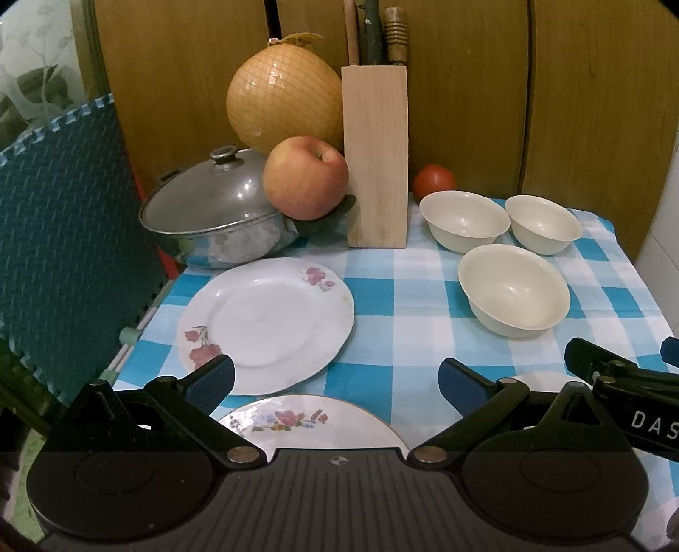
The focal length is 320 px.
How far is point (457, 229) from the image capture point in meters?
0.392

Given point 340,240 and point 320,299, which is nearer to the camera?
point 320,299

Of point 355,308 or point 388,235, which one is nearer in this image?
point 355,308

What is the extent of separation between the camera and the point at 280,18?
0.327 metres

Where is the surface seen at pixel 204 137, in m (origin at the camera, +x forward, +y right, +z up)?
(0.487, -0.244, 0.269)

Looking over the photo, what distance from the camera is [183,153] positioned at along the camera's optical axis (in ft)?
1.680

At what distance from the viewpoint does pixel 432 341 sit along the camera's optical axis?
27.7 cm

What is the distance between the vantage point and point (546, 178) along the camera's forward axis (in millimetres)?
430

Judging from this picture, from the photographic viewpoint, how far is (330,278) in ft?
1.071

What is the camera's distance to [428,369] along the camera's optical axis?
25.5 centimetres

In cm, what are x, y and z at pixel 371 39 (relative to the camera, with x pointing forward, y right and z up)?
(27.2, 3.4, 27.5)

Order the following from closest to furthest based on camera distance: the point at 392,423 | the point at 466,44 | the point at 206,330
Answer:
the point at 392,423 → the point at 206,330 → the point at 466,44

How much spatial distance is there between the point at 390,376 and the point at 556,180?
448mm

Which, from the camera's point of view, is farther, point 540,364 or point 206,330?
point 206,330

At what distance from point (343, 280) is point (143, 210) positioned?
0.927 ft

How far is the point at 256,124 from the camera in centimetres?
31.5

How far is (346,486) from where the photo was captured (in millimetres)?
49

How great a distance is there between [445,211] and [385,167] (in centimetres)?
11.3

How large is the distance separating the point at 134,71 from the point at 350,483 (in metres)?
0.680

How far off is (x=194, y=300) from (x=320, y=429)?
19.5cm

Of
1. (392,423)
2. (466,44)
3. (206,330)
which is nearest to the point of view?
(392,423)

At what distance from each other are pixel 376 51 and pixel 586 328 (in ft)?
1.240

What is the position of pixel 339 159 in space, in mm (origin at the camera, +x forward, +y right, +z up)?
(278, -1, 118)
